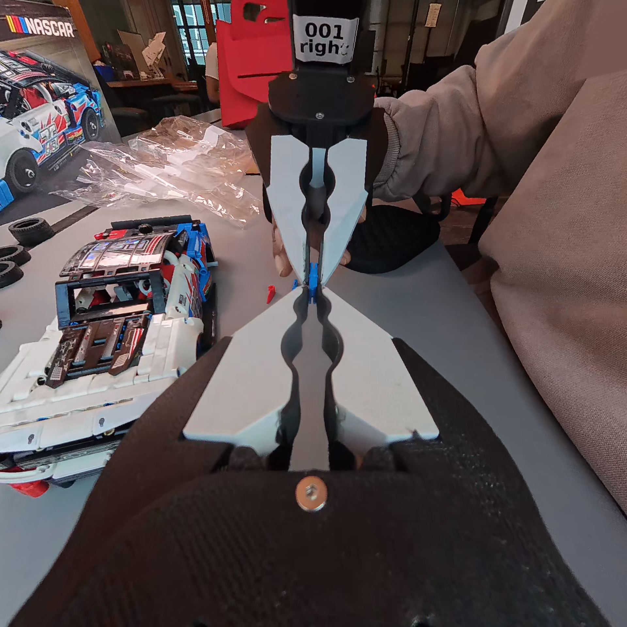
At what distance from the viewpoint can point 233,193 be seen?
47.5 cm

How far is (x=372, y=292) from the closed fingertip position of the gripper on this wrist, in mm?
159

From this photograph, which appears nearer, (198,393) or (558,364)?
(198,393)

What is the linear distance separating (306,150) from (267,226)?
0.264 metres

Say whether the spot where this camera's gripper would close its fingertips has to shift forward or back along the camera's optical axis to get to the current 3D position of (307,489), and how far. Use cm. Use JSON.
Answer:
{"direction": "back", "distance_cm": 10.1}

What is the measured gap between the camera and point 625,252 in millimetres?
153

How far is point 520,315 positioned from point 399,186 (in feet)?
0.575

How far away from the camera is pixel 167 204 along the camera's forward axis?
1.594ft

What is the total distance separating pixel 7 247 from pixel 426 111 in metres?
0.529

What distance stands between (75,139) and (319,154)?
56.8 cm

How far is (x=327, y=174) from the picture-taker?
0.172m

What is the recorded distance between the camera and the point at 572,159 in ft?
0.621

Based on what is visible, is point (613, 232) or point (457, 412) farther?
point (613, 232)

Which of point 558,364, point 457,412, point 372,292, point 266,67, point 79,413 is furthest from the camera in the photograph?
point 266,67

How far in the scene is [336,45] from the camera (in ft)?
0.559

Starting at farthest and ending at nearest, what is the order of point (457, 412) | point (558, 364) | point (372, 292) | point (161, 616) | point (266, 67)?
1. point (266, 67)
2. point (372, 292)
3. point (558, 364)
4. point (457, 412)
5. point (161, 616)

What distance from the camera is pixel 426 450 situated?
0.061 metres

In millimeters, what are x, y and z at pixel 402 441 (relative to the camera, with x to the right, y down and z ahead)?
(21, 31, 63)

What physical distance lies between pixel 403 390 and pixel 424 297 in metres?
0.236

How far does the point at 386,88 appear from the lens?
14.920ft

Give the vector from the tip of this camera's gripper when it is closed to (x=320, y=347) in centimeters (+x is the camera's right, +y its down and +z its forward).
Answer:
(0.6, 4.5, 8.4)

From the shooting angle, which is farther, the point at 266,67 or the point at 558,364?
the point at 266,67

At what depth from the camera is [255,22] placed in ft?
2.432

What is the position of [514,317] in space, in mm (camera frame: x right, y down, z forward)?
(174, 3, 227)

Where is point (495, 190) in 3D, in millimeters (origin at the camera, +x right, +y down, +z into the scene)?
(227, -154, 328)

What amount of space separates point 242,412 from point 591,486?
217mm

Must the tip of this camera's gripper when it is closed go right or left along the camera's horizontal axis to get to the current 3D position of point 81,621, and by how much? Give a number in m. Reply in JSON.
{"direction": "left", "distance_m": 0.032}
